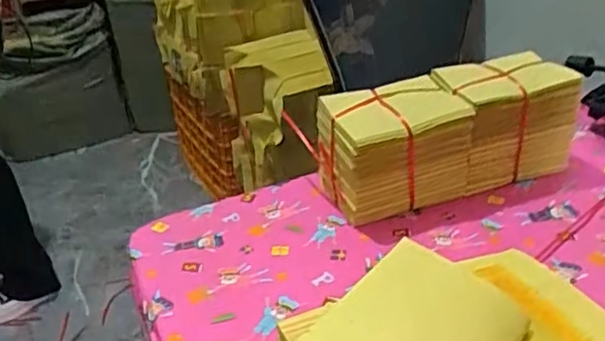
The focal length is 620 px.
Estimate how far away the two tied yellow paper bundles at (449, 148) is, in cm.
79.6
